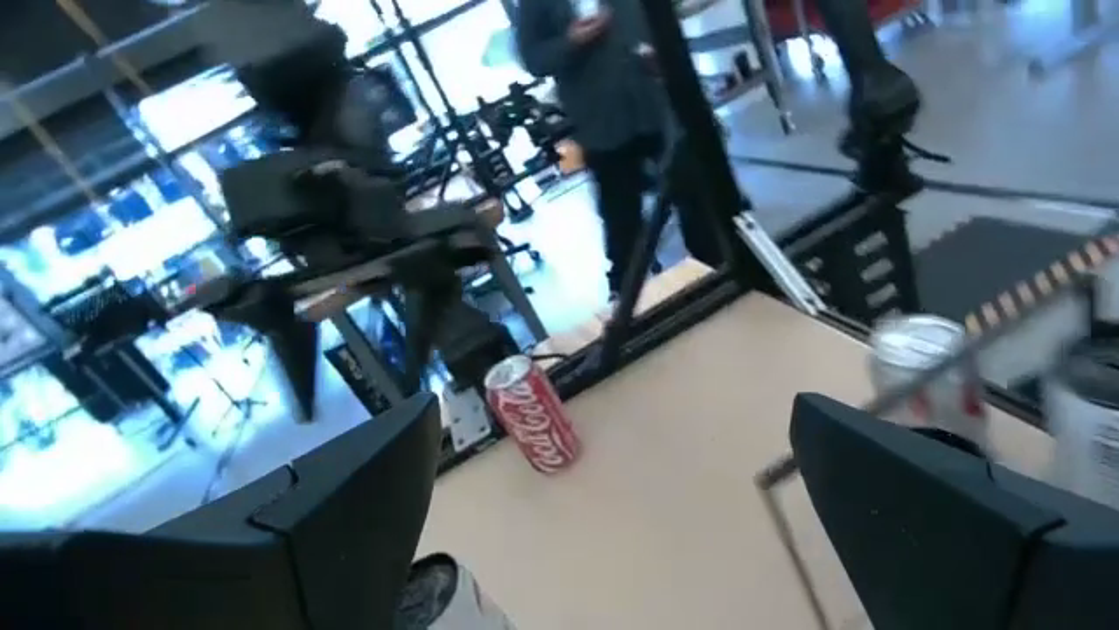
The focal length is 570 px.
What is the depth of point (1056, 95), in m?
2.835
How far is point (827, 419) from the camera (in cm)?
9.3
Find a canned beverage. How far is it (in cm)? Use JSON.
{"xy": [915, 340], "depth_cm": 37.0}
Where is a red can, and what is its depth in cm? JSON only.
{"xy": [521, 396], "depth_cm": 59.1}
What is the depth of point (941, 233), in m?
2.215
